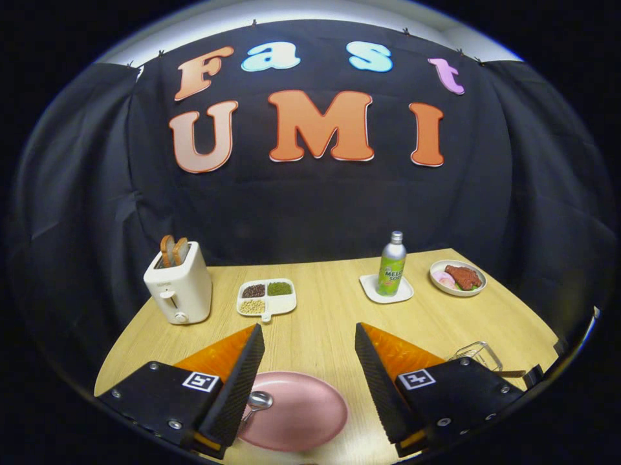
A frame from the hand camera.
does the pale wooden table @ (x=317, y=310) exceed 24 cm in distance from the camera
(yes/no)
Yes
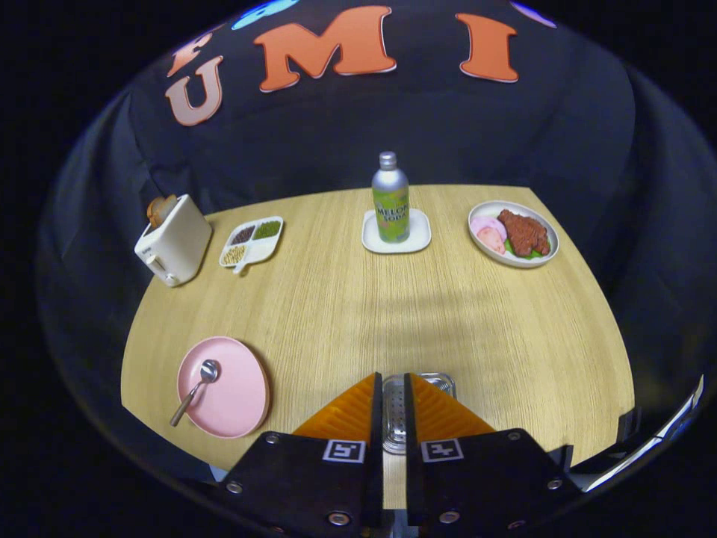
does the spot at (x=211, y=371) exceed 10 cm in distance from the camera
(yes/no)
Yes
